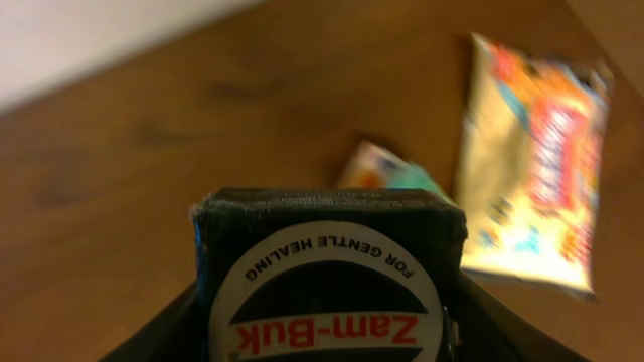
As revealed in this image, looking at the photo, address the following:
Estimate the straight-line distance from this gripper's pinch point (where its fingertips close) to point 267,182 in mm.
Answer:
205

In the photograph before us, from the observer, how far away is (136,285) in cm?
26.6

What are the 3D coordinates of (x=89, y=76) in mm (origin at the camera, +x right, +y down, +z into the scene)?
(-210, -94, 296)

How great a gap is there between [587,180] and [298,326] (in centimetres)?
32.6

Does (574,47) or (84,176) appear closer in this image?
(84,176)

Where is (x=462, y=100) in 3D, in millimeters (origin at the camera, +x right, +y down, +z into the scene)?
(144, -80, 326)

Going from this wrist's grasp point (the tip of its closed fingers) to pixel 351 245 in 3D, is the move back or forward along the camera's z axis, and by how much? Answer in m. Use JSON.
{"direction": "back", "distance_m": 0.022}

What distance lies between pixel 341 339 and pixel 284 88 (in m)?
0.27

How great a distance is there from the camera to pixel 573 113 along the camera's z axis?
286mm

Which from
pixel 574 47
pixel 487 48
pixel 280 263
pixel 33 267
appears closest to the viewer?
pixel 280 263

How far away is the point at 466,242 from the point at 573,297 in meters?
0.13

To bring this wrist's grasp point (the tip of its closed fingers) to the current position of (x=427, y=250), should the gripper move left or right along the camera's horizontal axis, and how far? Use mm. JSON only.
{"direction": "right", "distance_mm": 25}

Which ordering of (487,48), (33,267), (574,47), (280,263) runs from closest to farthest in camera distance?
(280,263), (33,267), (487,48), (574,47)

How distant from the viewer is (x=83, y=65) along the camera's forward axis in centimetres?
28.3

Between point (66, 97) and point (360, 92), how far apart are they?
269 millimetres

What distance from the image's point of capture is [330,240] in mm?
72

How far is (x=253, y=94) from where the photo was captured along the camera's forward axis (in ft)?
1.01

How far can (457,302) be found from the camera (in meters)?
0.07

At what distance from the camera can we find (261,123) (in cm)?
30.2

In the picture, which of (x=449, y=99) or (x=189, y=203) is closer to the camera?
(x=189, y=203)

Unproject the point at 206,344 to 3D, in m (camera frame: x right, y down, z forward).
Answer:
(-0.023, 0.034, 0.067)

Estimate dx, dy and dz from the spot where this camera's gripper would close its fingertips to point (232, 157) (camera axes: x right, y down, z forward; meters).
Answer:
(-0.077, -0.055, 0.199)

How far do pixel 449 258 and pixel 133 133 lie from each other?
29.6 cm

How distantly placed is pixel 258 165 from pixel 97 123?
0.485 feet

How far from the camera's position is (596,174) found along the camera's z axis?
1.065 feet

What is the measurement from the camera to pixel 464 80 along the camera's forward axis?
330 millimetres
